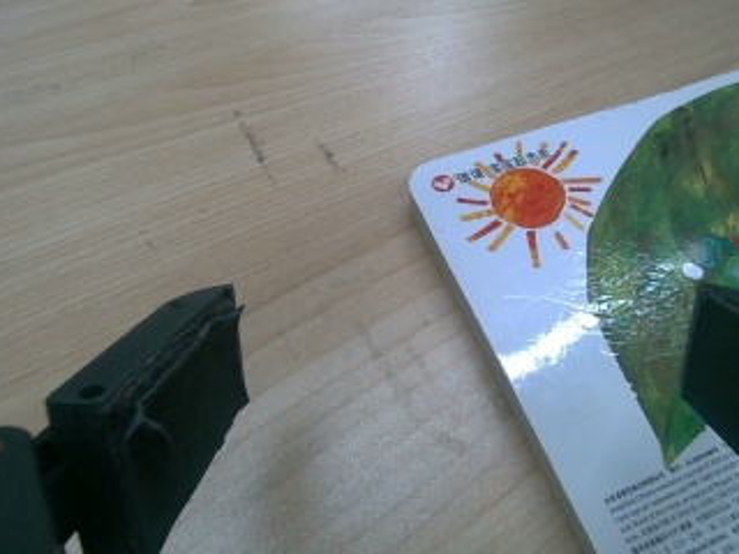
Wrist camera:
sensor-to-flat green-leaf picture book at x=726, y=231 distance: 0.134 m
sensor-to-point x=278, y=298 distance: 0.145 m
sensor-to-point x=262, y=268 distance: 0.151 m
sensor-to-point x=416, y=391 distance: 0.128 m
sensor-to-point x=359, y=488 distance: 0.116 m
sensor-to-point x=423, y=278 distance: 0.146 m
